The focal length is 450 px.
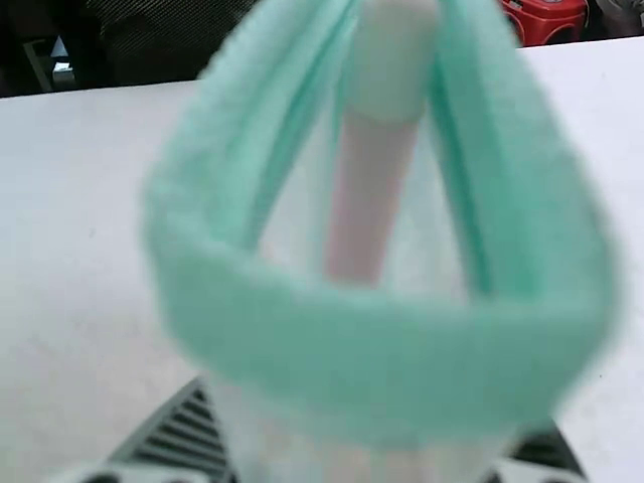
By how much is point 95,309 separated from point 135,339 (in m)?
0.035

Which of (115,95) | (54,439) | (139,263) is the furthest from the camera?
(115,95)

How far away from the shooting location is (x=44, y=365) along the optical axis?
24.5cm

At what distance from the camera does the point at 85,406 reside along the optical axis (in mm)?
231

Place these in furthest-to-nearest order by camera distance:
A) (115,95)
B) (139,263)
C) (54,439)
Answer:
(115,95) > (139,263) > (54,439)

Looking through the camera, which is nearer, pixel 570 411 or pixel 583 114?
pixel 570 411

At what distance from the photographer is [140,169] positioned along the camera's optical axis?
353mm

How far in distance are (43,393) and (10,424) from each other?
0.76 inches

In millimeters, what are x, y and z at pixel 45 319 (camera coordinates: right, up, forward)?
(-160, -44, 264)

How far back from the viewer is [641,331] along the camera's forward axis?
0.887 ft

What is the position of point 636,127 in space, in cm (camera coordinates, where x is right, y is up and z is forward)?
(29.2, 10.8, 42.3)

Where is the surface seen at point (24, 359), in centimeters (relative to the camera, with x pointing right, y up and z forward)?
(-16.1, -6.3, 24.7)

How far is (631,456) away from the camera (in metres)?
0.226

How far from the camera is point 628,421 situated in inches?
9.41

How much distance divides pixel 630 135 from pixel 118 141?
450 millimetres

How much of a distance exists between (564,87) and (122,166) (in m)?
0.430

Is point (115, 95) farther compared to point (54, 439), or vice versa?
point (115, 95)

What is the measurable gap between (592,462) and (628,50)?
49.9 cm

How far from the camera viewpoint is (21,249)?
29.7cm

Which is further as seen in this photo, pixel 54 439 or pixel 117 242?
pixel 117 242

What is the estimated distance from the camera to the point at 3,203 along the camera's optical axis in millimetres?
324

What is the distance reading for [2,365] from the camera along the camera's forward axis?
9.56 inches
